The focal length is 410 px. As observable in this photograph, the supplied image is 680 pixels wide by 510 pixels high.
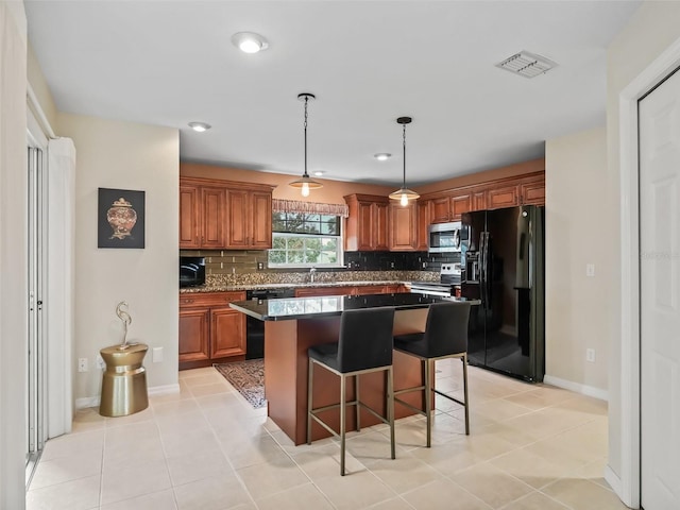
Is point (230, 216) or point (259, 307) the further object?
point (230, 216)

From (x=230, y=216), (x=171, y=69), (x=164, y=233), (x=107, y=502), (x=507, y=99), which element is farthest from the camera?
(x=230, y=216)

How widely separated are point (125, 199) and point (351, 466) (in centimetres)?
284

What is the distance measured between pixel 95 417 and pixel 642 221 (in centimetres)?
391

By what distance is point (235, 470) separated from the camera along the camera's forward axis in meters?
2.44

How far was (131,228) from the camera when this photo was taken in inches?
142

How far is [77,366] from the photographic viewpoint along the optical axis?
133 inches

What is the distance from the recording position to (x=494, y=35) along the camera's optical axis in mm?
2244

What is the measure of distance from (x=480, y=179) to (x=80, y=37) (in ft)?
15.7

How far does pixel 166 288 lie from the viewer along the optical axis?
3768mm

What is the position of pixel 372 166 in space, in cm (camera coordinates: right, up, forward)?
(43, 117, 542)

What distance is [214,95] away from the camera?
3.06 metres

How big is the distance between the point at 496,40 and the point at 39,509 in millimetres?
3444

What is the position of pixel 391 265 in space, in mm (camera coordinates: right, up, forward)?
(880, -172, 7023)

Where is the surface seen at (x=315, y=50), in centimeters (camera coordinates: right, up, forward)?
(-15, 119, 240)

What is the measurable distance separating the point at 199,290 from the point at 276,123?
2104 millimetres

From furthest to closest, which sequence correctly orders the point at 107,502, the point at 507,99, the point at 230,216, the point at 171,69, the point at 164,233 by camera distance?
the point at 230,216 → the point at 164,233 → the point at 507,99 → the point at 171,69 → the point at 107,502

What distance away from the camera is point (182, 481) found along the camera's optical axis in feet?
7.59

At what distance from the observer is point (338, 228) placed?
659 cm

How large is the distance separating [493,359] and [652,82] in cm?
322

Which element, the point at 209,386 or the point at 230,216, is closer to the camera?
the point at 209,386

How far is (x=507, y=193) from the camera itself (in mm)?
4949
